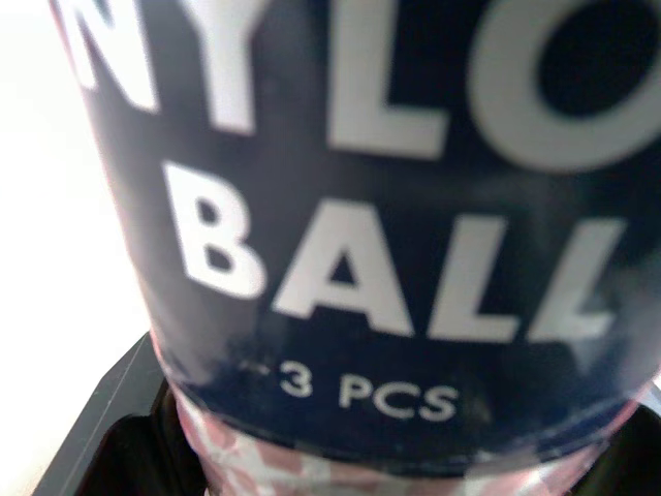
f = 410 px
real distance pixel [218, 161] to pixel [618, 83] = 3.6 centimetres
camera-to-pixel [618, 83] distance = 3.3 centimetres
pixel [598, 237] camera depth = 4.0 centimetres
